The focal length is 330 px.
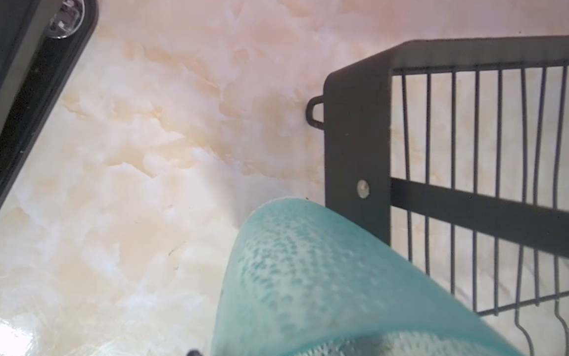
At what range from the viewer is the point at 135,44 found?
169 mm

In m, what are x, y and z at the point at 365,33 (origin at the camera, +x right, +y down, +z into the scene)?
(0.048, -0.085, 0.228)

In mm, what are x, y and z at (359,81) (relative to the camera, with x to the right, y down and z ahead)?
(32, -41, 163)

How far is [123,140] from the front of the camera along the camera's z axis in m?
0.170

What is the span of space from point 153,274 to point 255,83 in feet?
0.401

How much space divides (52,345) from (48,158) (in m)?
0.100

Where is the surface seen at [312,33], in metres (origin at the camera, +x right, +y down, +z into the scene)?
(0.015, -0.082, 0.213)

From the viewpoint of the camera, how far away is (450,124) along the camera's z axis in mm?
242

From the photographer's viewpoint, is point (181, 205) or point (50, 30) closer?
point (50, 30)

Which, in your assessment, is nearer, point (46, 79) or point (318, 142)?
point (46, 79)

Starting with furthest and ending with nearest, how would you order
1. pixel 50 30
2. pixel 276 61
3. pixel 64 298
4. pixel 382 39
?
pixel 382 39, pixel 276 61, pixel 64 298, pixel 50 30

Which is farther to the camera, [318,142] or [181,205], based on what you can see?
[318,142]

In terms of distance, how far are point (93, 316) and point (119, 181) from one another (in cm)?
7.5

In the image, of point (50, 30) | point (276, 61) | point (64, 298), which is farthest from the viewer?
point (276, 61)

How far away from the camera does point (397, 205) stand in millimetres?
153

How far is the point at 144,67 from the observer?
0.563 feet

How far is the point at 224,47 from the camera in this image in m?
0.190

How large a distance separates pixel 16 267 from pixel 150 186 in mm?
83

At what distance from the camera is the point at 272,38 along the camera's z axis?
0.202 metres

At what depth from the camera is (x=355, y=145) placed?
0.171 metres

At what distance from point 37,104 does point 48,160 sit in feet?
0.091

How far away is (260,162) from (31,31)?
0.437 feet

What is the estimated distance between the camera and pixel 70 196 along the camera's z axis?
16.0 centimetres
